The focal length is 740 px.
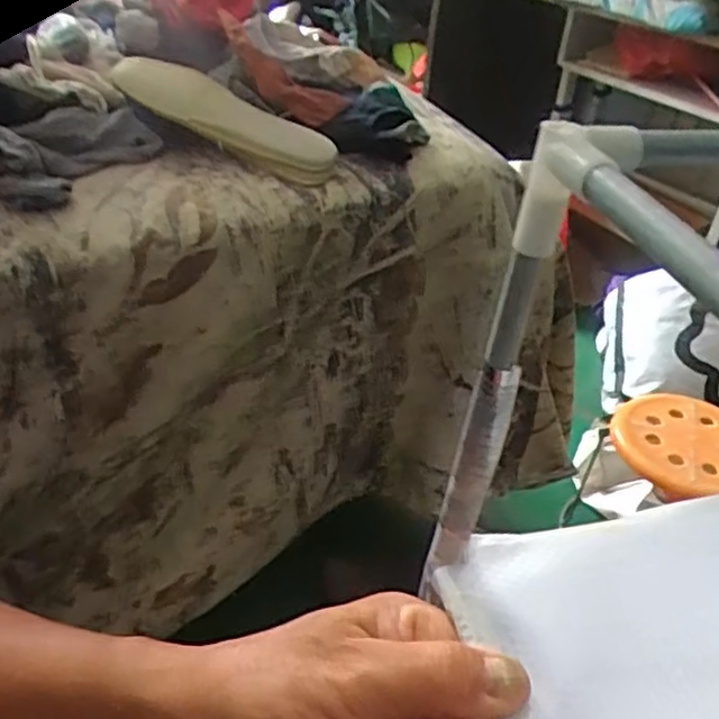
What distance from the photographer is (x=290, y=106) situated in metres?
0.757

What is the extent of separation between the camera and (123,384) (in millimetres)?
673

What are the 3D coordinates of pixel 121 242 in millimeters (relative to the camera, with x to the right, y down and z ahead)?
(-201, -99, 624)

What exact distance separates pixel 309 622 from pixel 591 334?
1692 mm

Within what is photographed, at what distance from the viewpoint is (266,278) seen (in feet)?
2.344

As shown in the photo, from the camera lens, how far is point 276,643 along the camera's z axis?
0.268 meters

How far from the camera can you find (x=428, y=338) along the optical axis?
91.5 cm

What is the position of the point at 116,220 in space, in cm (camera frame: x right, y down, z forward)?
(-21.3, -12.1, 64.6)

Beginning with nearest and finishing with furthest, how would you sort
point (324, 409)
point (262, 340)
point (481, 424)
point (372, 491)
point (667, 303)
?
point (481, 424) → point (262, 340) → point (324, 409) → point (372, 491) → point (667, 303)

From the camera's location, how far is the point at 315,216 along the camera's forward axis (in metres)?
0.709

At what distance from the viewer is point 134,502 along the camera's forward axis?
0.785 metres

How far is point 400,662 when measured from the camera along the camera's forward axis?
0.810ft

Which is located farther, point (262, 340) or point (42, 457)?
point (262, 340)

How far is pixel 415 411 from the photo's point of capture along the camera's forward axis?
39.16 inches

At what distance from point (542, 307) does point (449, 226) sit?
19.1cm

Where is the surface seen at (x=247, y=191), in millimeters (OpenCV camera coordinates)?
(-105, -158, 696)

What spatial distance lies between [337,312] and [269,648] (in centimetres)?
54.7

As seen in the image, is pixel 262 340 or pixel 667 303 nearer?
pixel 262 340

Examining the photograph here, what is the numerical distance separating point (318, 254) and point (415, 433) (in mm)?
373

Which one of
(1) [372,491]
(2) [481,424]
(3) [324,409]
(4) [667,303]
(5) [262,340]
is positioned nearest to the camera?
(2) [481,424]

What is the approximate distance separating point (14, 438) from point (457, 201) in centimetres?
50.9

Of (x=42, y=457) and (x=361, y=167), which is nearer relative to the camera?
(x=42, y=457)

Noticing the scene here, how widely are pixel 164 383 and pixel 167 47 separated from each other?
0.384 meters
